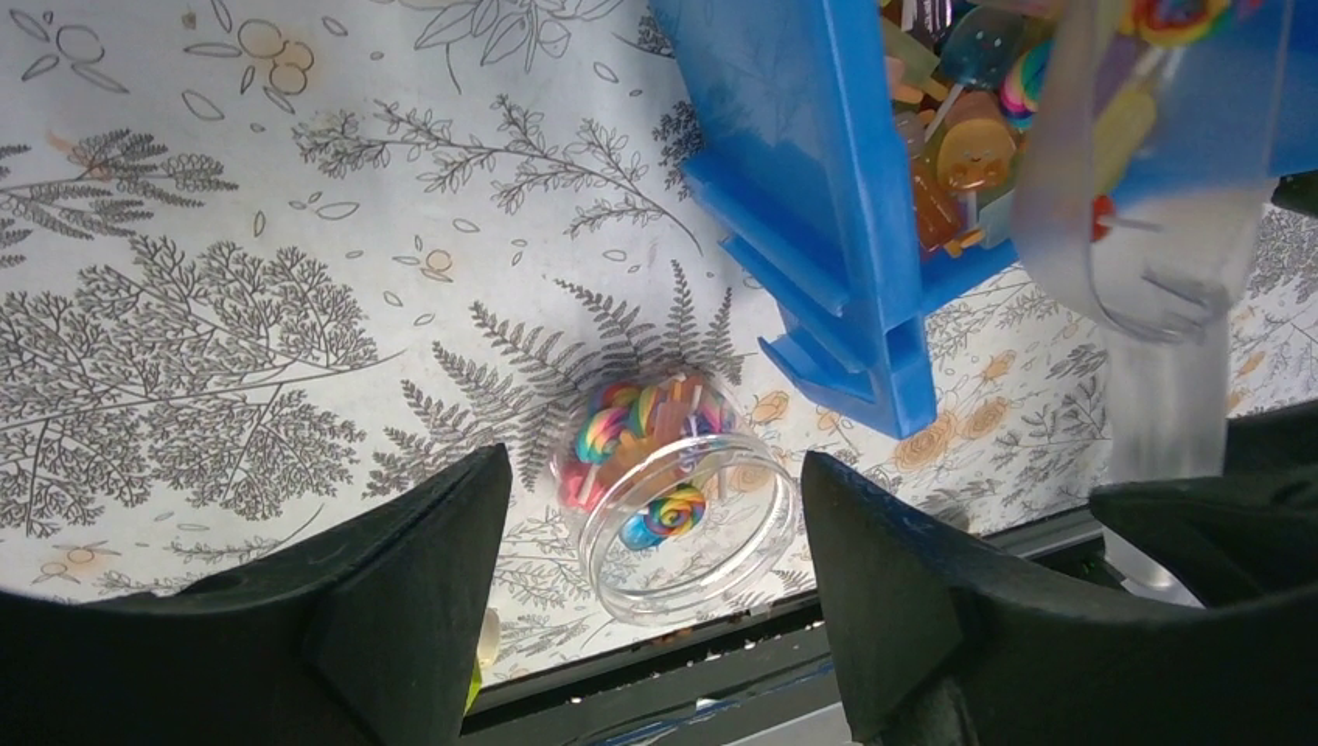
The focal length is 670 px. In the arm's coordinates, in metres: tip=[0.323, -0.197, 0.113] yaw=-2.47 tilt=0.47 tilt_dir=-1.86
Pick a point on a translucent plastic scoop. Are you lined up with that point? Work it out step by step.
Translucent plastic scoop: pixel (1136, 252)
Spot straight below the gripper: (540, 276)
Gap right in the picture ~ 0.126 m
Gap up in the picture ~ 0.033 m
Picture right, in the arm's axes = (cos(yaw), sin(yaw)) = (cos(-2.47), sin(-2.47)) = (-0.783, -0.622)
Picture up, in the arm's axes = (-sin(yaw), cos(yaw)) = (0.622, -0.783)
Move = gap right * picture right + gap up * picture up = 0.126 * (-0.783, -0.622) + 0.033 * (0.622, -0.783) = (-0.078, -0.104) m
Target = tip + move = (0.323, -0.197) + (-0.078, -0.104) = (0.245, -0.301) m
Distance to move = sqrt((-0.078)**2 + (-0.104)**2) = 0.130 m
Lined up (within 0.02 m)? 0.130 >= 0.02, so no
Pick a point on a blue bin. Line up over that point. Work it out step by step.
Blue bin: pixel (798, 174)
Spot straight below the gripper: (540, 276)
Gap right in the picture ~ 0.045 m
Gap up in the picture ~ 0.052 m
Picture right, in the arm's axes = (cos(yaw), sin(yaw)) = (cos(-2.47), sin(-2.47)) = (-0.783, -0.622)
Picture up, in the arm's axes = (-sin(yaw), cos(yaw)) = (0.622, -0.783)
Move = gap right * picture right + gap up * picture up = 0.045 * (-0.783, -0.622) + 0.052 * (0.622, -0.783) = (-0.003, -0.069) m
Target = tip + move = (0.323, -0.197) + (-0.003, -0.069) = (0.320, -0.266) m
Distance to move = sqrt((-0.003)**2 + (-0.069)**2) = 0.069 m
Lined up before moving (within 0.02 m)? 0.069 >= 0.02, so no
